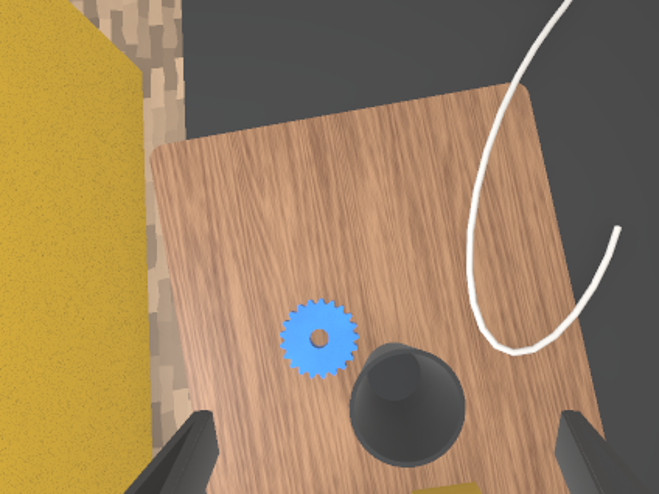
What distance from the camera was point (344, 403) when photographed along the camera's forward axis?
0.398 m

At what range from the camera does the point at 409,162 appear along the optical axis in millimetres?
407

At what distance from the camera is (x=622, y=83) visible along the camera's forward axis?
15.84 inches

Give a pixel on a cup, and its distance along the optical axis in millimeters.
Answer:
[406, 406], 376 millimeters

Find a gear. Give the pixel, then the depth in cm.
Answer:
(313, 353), 38.8 cm

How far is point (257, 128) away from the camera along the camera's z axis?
415 mm

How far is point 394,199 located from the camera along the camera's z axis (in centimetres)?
40.6

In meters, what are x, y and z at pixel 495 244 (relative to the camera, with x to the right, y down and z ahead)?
(0.134, -0.002, 0.399)

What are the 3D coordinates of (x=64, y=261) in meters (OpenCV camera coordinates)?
(-0.439, 0.024, 0.902)

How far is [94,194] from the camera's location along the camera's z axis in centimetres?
101.2

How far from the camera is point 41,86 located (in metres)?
0.861

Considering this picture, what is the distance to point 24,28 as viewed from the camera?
32.48 inches
